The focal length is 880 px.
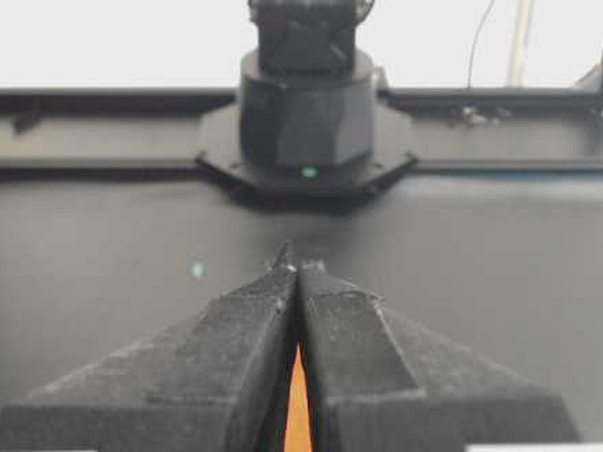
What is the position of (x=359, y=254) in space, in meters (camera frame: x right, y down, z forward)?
(0.047, 0.023, 0.715)

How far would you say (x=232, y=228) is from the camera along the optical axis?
0.757 m

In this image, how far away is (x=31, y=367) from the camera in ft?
1.930

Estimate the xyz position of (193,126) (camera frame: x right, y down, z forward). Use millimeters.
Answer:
(-118, -110, 969)

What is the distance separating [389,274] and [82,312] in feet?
0.771

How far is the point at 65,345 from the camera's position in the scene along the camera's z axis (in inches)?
23.98

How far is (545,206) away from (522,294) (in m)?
0.156

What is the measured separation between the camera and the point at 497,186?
2.721 feet

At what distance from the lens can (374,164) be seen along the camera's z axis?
816 millimetres

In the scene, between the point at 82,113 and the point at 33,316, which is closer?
the point at 33,316

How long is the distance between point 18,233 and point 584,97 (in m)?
0.640

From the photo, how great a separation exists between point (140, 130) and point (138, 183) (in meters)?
0.143

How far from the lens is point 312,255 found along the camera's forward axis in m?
0.712

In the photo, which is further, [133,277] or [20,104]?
[20,104]

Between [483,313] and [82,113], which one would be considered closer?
[483,313]

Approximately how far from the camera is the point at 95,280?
2.240 ft

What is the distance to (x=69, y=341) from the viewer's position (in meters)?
0.614

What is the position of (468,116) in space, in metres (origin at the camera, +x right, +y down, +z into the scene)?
(0.187, -0.123, 0.987)

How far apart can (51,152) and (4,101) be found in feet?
0.464

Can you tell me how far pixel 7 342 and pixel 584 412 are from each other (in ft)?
1.283

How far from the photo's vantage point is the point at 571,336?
621 millimetres
